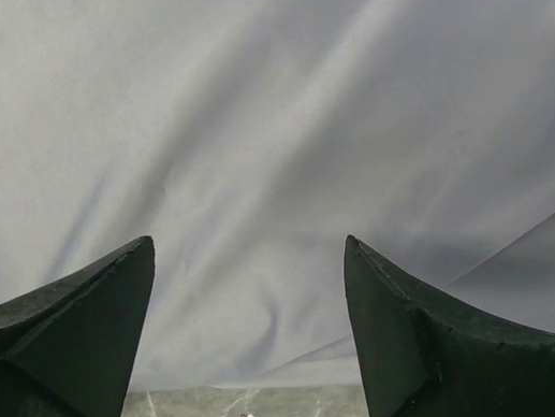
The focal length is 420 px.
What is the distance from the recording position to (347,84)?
0.673 ft

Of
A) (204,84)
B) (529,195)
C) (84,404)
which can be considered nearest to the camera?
(84,404)

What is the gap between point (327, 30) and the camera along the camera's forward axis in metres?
0.207

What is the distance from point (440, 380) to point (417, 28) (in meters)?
0.175

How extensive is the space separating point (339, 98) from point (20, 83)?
0.654 feet

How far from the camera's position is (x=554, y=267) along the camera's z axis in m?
0.206

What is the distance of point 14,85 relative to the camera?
256mm

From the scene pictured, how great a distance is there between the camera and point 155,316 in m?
0.233

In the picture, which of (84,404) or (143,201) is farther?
(143,201)

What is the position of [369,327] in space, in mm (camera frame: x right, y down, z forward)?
(24, 31, 111)

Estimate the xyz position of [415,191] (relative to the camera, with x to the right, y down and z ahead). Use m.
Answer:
(0.065, -0.008, 0.202)

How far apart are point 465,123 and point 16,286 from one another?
0.901 ft

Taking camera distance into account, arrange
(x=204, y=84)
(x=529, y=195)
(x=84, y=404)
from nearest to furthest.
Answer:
(x=84, y=404) < (x=529, y=195) < (x=204, y=84)

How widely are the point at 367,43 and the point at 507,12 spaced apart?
6.2 centimetres

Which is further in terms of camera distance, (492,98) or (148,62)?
(148,62)

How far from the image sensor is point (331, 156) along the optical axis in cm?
20.9

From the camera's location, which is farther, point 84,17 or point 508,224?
point 84,17

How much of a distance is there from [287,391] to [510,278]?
187 millimetres

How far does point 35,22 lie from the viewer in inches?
9.88

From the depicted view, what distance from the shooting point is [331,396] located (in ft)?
1.019

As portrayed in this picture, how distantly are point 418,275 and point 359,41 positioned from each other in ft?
0.384

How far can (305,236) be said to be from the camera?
21.6cm

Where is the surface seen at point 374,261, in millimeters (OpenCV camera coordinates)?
(26, 14, 117)
